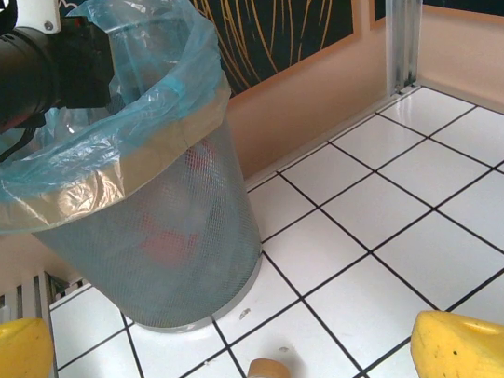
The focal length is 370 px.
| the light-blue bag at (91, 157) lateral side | Left |
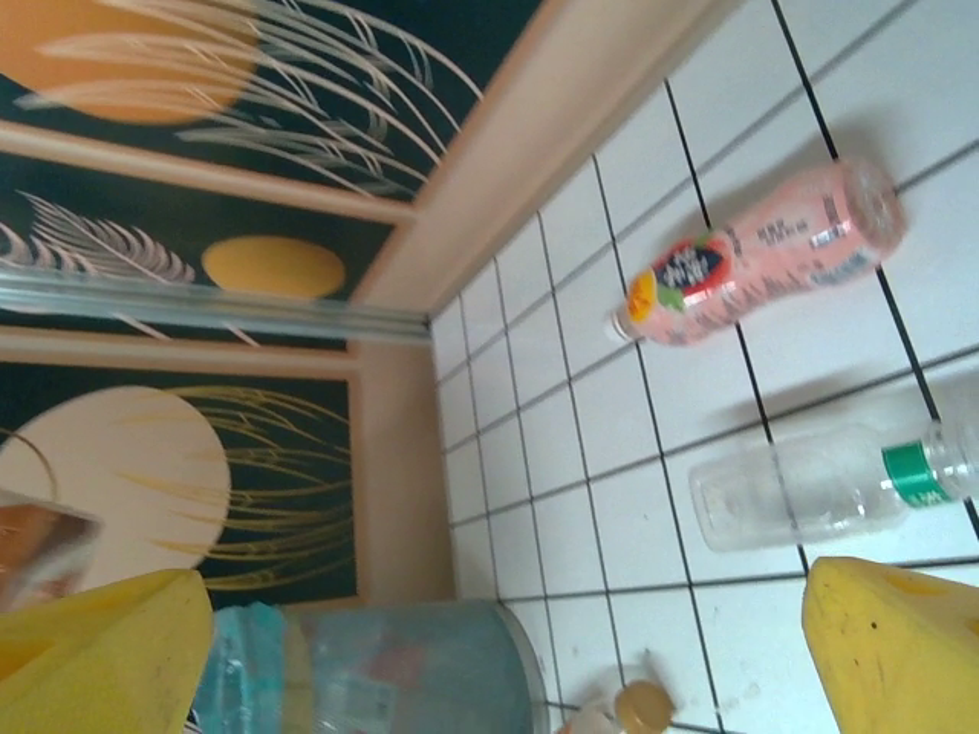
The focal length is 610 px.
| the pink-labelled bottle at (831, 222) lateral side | Right |
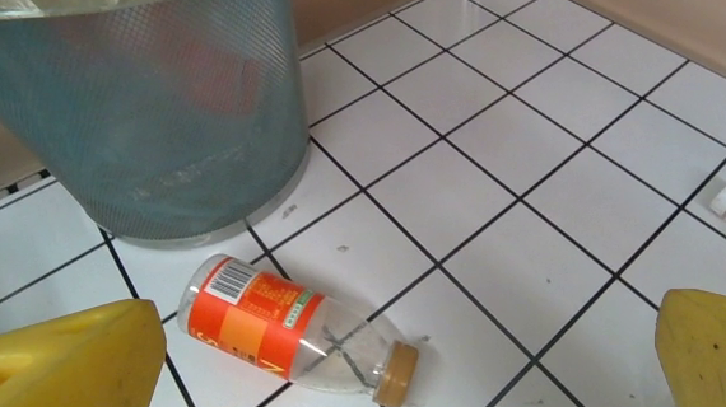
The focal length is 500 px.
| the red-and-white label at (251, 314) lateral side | Left |
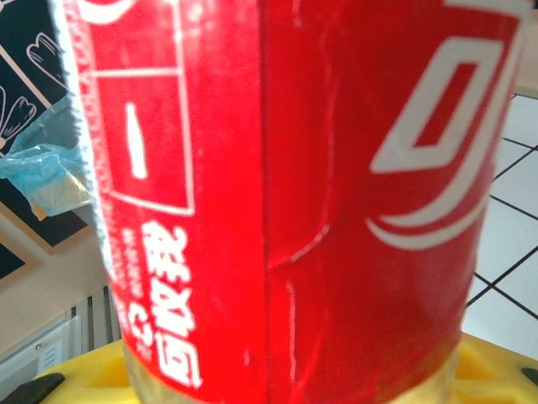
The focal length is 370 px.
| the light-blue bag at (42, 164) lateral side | Left |
